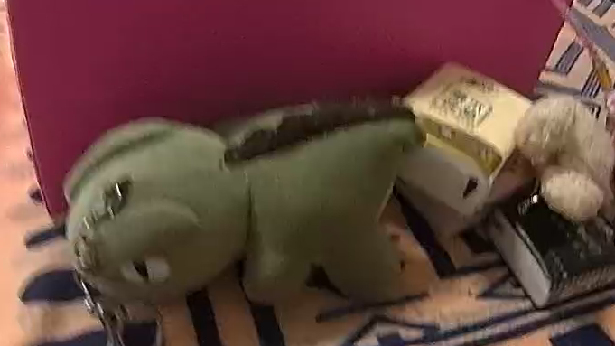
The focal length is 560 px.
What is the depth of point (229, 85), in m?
0.199
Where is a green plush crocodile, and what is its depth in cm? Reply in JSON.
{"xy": [166, 201], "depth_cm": 14.8}
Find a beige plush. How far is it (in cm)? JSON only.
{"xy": [563, 135], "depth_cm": 20.4}
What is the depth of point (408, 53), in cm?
22.8
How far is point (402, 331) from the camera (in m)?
0.197
